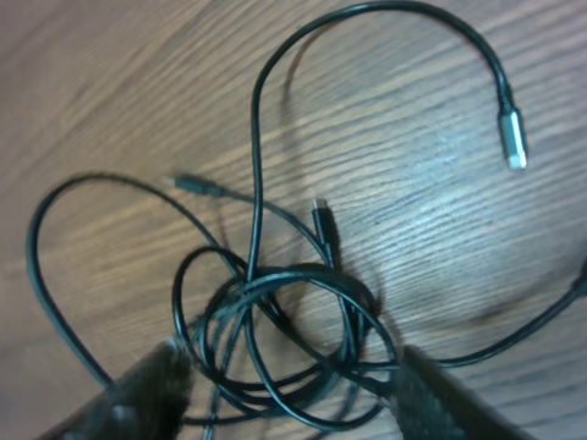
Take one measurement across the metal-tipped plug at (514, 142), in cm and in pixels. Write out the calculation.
Real size ≈ 3.0 cm
Endpoints: (508, 111), (519, 168)
Size in the image = sqrt((519 - 508)^2 + (168 - 111)^2) = 58 px
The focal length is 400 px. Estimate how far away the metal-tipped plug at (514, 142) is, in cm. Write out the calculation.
Depth = focal length * real size / size in the image = 400 * 3.0 / 58 = 20.7 cm
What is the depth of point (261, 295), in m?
0.240
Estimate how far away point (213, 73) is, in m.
0.289
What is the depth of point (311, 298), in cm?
24.8
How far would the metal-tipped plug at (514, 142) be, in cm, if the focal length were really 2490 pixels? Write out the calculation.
Depth = focal length * real size / size in the image = 2490 * 3.0 / 58 = 128.8 cm
